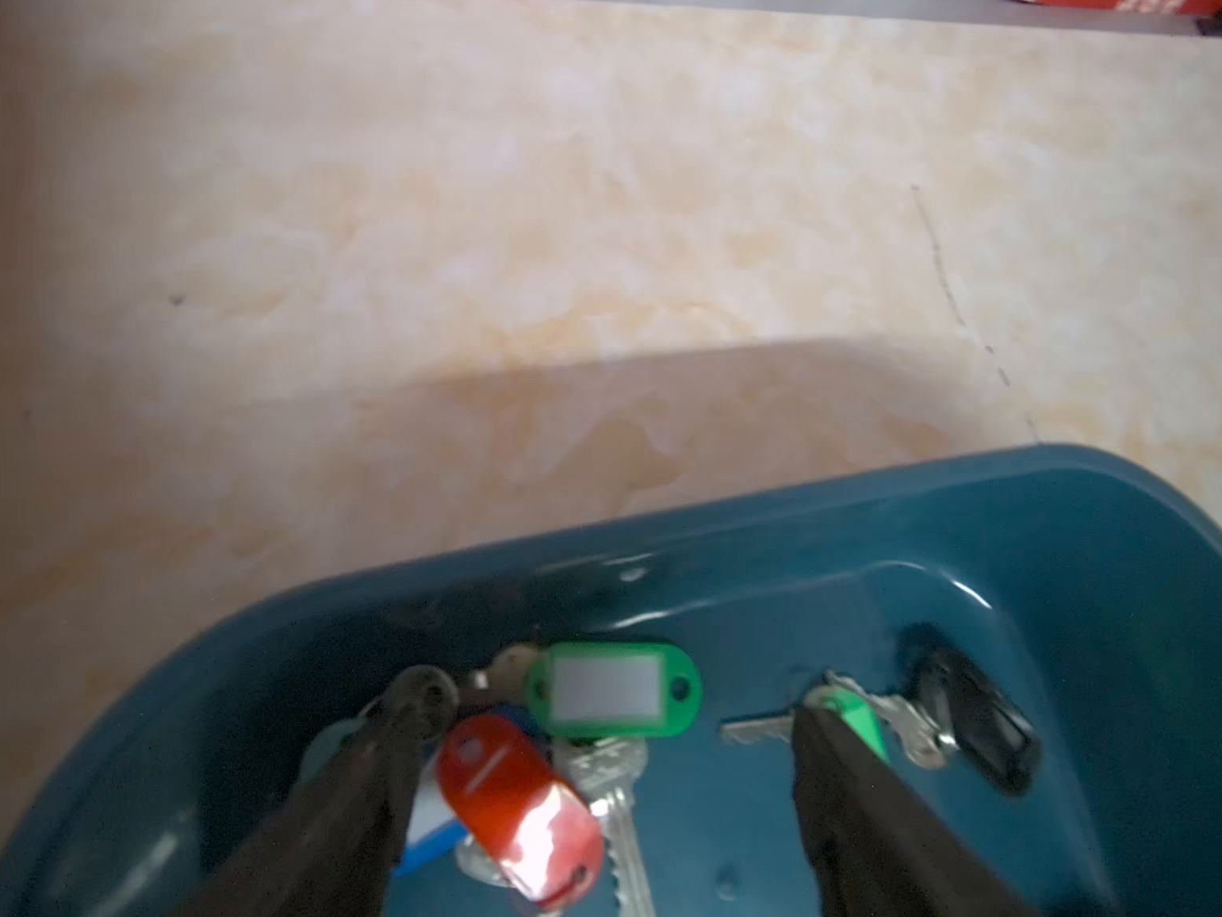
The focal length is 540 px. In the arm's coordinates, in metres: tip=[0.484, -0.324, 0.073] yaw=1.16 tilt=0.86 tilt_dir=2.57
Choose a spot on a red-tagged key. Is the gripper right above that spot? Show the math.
Red-tagged key: at (521, 804)
Where the gripper would land: (565, 712)
Gap right in the image ≈ -0.011 m
Gap up in the image ≈ -0.018 m
Image right, in the arm's axes = (cos(yaw), sin(yaw)) = (cos(1.16), sin(1.16)) = (0.399, 0.917)
Image up, in the arm's axes = (-sin(yaw), cos(yaw)) = (-0.917, 0.399)
Move = gap right * image right + gap up * image up = -0.011 * (0.399, 0.917) + (-0.018) * (-0.917, 0.399) = (0.012, -0.017) m
New position = tip + move = (0.484, -0.324) + (0.012, -0.017) = (0.496, -0.341) m
Distance to move = sqrt(0.012^2 + (-0.017)^2) = 0.021 m
Lined up (within 0.02 m)? 0.021 >= 0.02, so no
